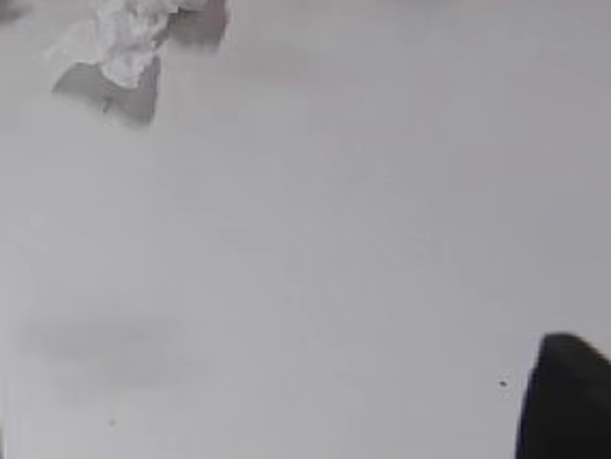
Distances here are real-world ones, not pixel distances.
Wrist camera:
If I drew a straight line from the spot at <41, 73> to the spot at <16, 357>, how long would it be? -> Somewhere around 13 centimeters.
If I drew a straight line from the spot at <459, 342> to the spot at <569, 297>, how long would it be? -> Somewhere around 5 centimeters.
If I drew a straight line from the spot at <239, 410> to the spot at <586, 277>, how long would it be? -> Somewhere around 14 centimeters.
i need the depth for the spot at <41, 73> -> Maybe 43 centimeters.
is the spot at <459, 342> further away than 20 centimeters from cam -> yes
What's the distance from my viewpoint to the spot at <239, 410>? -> About 34 centimeters.
